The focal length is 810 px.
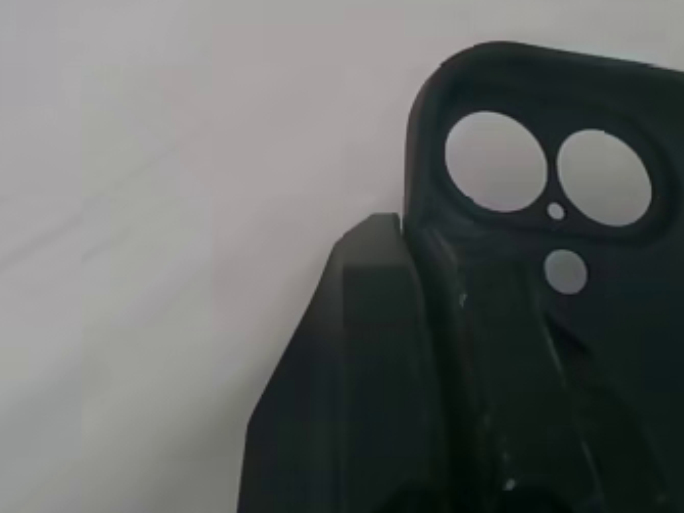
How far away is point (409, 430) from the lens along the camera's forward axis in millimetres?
62

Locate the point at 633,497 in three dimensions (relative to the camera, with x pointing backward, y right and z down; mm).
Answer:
(-61, 21, 18)

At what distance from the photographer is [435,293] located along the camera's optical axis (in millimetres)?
75

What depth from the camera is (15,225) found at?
0.610 feet

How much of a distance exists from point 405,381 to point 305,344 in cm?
1.1

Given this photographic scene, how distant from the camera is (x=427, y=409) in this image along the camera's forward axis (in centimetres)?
6.3

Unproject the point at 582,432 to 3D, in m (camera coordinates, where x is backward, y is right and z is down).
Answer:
(-0.063, 0.018, 0.013)

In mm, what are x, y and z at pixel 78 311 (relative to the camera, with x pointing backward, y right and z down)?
(-174, -56, 12)

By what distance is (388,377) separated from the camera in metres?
0.066

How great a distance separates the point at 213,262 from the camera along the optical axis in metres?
0.179

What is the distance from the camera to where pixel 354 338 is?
6.9cm

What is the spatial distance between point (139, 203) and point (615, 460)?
0.145 m

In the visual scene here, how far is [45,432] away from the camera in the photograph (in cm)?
16.1

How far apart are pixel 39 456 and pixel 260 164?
0.078 meters

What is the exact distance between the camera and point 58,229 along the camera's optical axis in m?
0.185
